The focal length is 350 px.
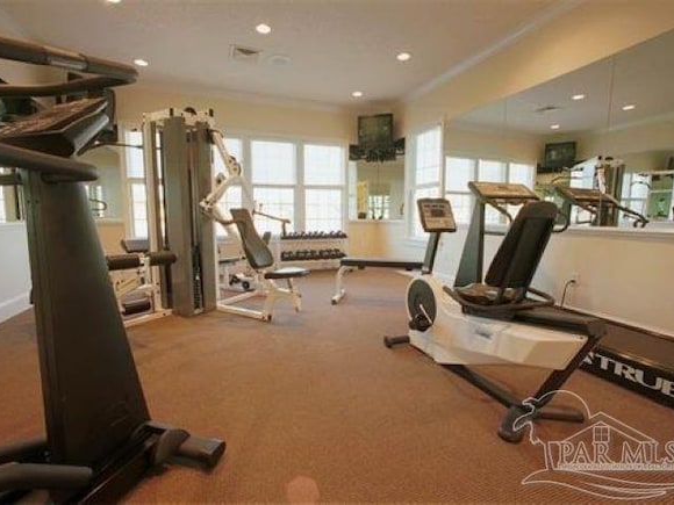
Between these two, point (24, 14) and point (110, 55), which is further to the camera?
point (110, 55)

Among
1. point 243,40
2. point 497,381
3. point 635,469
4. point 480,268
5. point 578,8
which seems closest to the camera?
point 635,469

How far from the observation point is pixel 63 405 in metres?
1.06

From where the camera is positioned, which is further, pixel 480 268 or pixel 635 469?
pixel 480 268

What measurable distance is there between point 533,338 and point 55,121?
204 cm

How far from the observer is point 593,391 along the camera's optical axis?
2096 mm

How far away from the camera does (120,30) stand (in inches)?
148

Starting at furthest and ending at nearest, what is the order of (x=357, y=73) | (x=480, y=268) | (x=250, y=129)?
(x=250, y=129), (x=357, y=73), (x=480, y=268)

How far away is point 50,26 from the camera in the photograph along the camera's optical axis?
3.67 meters

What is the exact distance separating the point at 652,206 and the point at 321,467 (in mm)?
3417

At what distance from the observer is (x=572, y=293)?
3407 millimetres

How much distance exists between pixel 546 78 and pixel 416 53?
1562 millimetres

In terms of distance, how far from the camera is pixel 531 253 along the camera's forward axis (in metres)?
1.79

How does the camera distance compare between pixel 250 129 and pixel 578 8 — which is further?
pixel 250 129

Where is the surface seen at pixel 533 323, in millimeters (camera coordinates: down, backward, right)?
(355, -1768, 983)

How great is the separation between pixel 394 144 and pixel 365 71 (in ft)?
5.50

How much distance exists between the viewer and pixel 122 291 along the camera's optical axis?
3146 millimetres

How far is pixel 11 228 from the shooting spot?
342 centimetres

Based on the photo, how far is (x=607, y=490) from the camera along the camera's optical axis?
1364mm

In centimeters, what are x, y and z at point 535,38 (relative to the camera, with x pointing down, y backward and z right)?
(-228, -376, 211)

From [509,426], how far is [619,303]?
2.09m

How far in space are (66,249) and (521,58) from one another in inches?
182

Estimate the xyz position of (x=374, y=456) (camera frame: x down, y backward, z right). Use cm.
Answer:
(88, -150, 16)
